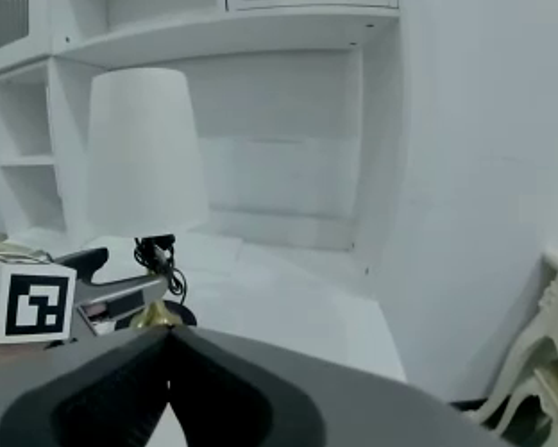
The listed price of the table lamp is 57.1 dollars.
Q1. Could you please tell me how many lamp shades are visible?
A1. There is one lamp shade visible.

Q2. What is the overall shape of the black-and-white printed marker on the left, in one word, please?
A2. Square

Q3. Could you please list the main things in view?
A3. Lamp, white shelving, black cable, printed marker, gripper

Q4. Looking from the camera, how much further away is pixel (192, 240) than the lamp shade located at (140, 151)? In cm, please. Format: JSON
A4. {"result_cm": 49.2}

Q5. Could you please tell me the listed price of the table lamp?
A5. The listed price of the table lamp is 57.1 dollars.

